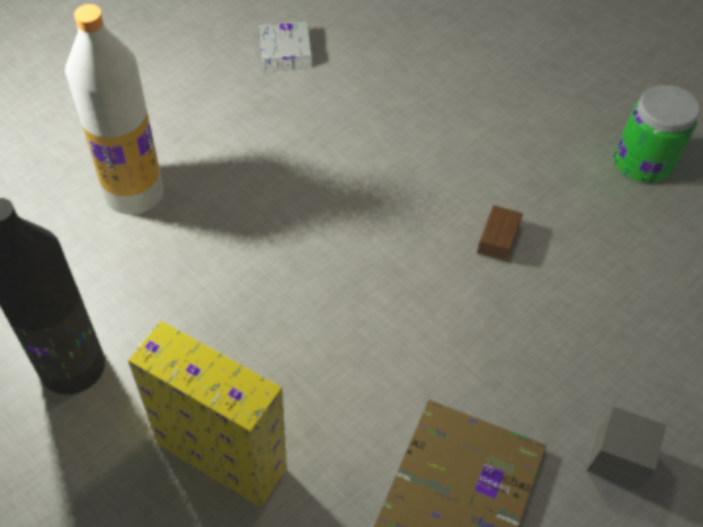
How far is it from the jar at (656, 134) over to the bottle at (40, 300)?
A. 26 cm
B. 46 cm
C. 146 cm
D. 82 cm
=> D.
How far is it from the spot at pixel (468, 328) over to the box at (212, 411)?
A. 116 cm
B. 42 cm
C. 70 cm
=> B.
How far is it from the spot at pixel (622, 206) over to the block at (499, 232)?
A. 10 cm
B. 38 cm
C. 20 cm
=> C.
How far is it from the spot at pixel (223, 450) over to the spot at pixel (507, 221)?
A. 9 cm
B. 16 cm
C. 29 cm
D. 52 cm
=> D.
How far is it from the spot at pixel (446, 469) over to the spot at pixel (250, 185)?
A. 51 cm
B. 26 cm
=> A.
